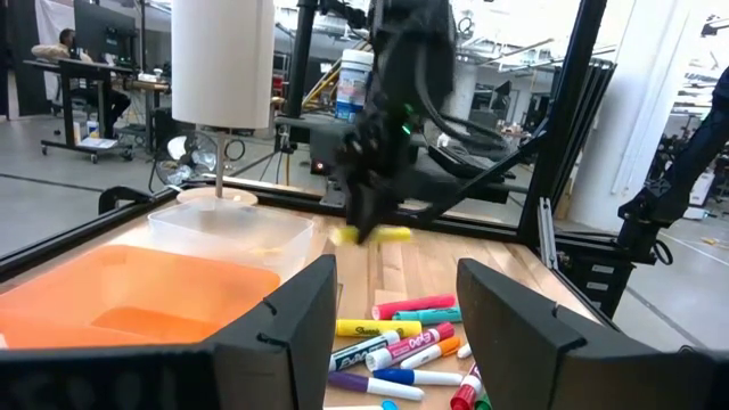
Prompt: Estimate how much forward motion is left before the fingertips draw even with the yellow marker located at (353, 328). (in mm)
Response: ~215 millimetres

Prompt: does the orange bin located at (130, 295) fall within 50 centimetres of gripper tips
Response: yes

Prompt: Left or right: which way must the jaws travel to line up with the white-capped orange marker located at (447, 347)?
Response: right

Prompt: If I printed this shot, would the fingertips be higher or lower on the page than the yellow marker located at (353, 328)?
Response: higher

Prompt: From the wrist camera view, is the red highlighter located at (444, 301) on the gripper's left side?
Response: no

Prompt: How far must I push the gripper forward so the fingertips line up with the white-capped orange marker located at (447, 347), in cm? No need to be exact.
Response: ~20 centimetres

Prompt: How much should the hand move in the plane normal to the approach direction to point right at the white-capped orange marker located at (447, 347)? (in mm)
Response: right: 68 millimetres, down: 201 millimetres

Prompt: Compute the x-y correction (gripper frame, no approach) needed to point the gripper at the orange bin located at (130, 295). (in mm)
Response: left: 261 millimetres, down: 162 millimetres

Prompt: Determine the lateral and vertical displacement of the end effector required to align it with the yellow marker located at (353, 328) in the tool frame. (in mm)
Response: left: 25 millimetres, down: 188 millimetres

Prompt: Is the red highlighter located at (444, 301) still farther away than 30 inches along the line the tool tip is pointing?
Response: no

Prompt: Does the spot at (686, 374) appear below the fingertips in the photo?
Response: yes

